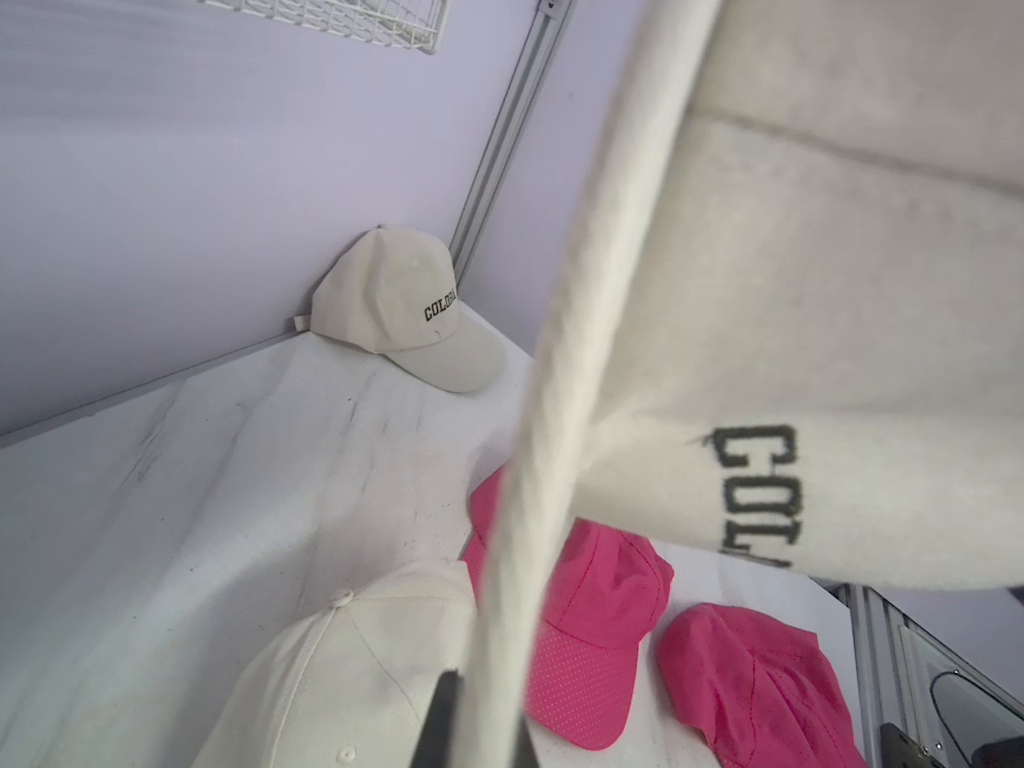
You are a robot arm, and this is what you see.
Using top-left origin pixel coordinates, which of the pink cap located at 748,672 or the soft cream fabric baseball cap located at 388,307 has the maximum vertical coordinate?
the pink cap
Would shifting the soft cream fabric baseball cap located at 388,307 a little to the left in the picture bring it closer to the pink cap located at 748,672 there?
no
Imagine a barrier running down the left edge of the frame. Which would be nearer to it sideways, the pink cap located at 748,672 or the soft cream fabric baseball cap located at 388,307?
the soft cream fabric baseball cap
